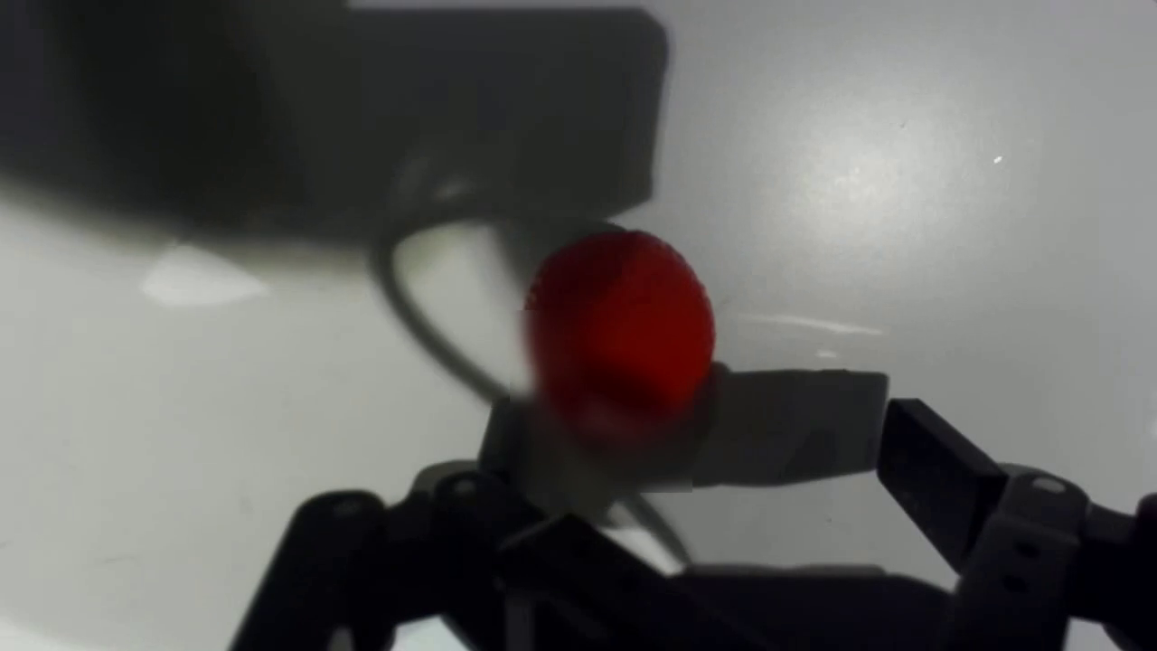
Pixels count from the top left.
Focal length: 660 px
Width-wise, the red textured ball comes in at 39 mm.
